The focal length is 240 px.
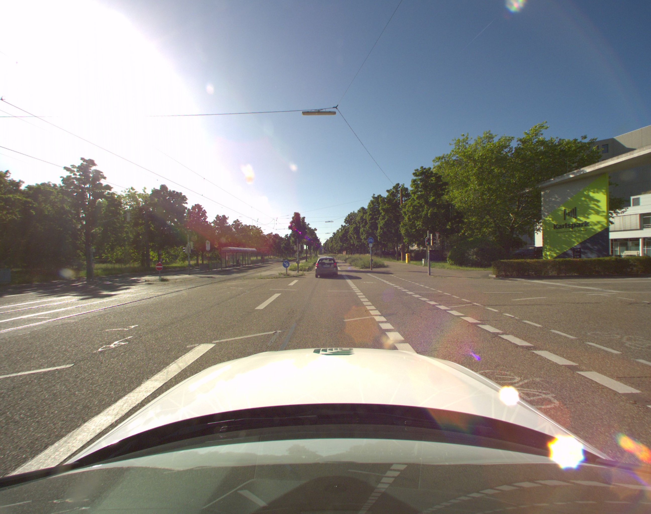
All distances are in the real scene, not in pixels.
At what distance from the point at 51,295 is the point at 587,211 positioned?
125 feet

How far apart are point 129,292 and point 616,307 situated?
1865 cm

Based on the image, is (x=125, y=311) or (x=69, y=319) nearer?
(x=69, y=319)

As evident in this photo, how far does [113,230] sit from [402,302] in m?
35.1

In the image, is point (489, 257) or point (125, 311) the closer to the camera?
point (125, 311)

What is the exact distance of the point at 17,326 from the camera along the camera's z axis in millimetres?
6040

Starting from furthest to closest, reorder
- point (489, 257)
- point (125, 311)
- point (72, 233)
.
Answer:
1. point (72, 233)
2. point (489, 257)
3. point (125, 311)

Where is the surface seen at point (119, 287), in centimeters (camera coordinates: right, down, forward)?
(-1273, 191, 1472)

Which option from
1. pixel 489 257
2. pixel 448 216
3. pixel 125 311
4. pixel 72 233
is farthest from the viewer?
pixel 72 233

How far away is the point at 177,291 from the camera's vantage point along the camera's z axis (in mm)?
11910

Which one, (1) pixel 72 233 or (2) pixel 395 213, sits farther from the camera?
(2) pixel 395 213

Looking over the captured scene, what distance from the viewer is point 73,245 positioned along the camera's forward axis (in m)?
28.1

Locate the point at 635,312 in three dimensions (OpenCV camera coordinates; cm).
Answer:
(780, 144, 622)

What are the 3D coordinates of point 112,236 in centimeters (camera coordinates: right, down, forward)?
(-2700, -233, 3016)

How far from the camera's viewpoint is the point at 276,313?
6745mm

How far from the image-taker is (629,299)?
7892 mm

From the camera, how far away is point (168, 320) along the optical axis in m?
6.25

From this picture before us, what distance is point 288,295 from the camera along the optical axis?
10154mm

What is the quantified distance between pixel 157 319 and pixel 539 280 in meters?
18.0

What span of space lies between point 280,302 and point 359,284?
5.44m

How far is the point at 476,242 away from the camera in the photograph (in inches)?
960

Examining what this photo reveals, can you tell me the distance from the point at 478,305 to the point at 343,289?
18.1ft

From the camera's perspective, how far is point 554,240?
24.0 m
